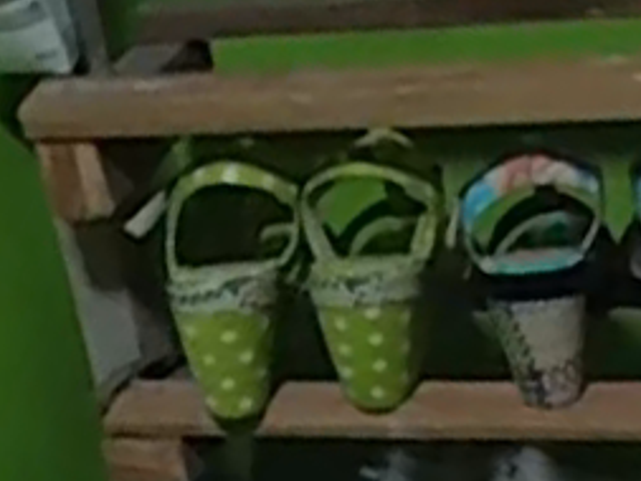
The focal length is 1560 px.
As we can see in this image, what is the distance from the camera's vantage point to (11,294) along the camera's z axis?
1040 millimetres

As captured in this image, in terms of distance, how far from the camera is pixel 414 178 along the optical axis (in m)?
0.87

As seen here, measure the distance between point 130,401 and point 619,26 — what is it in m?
0.37

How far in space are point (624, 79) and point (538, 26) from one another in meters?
0.18

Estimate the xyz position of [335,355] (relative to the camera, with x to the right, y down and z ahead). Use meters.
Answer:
(0.009, 0.065, 0.894)

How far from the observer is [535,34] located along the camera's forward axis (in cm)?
95.5

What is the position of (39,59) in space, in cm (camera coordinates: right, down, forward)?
(-16.1, -10.5, 91.3)

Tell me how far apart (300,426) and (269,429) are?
0.02 m

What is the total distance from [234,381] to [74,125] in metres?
0.17

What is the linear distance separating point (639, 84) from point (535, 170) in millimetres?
80

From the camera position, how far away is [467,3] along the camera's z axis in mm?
944

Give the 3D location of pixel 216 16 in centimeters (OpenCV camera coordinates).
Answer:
(-6.8, -14.7, 102.5)

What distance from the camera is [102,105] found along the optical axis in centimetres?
86.6

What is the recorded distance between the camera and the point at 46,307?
3.481ft

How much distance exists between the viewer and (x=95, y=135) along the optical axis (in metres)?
0.88

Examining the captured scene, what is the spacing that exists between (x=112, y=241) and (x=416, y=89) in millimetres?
255

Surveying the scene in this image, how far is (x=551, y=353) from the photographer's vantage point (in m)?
0.85

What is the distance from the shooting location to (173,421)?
0.95m
